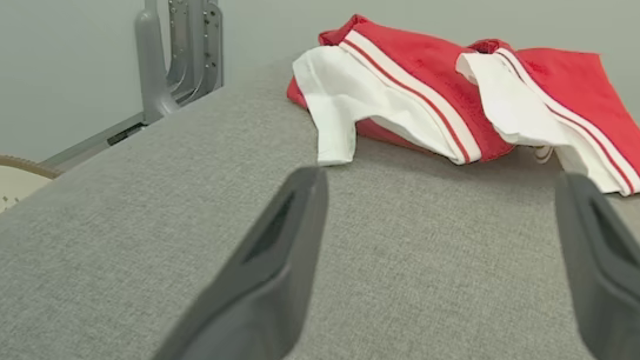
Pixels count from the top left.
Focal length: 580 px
The distance between the lens and the surface at (77, 108) is 32.3 inches.
Given the surface at (345, 304) and the surface at (448, 225), the farther one from the lens is the surface at (448, 225).
Between the surface at (621, 157) and the surface at (538, 355), the lens is nearest to the surface at (538, 355).
